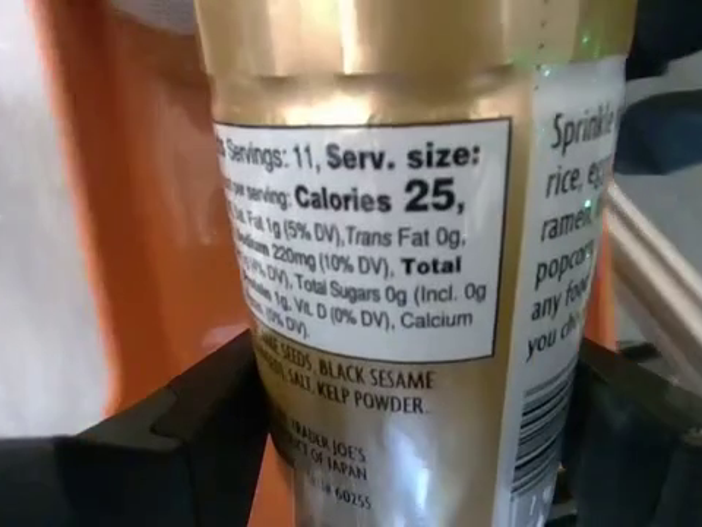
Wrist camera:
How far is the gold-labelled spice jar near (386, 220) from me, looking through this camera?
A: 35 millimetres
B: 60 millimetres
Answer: B
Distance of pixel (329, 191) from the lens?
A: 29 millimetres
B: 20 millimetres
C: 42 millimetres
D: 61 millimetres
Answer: D
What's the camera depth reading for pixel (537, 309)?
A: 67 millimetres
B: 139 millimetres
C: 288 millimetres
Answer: A
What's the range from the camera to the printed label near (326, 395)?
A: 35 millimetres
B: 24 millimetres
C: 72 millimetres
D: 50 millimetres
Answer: C
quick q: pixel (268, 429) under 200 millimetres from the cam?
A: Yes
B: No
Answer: A
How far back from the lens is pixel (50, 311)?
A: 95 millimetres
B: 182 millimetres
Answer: B
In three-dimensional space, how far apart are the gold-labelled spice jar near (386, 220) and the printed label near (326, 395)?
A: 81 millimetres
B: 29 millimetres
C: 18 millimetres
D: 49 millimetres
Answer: B
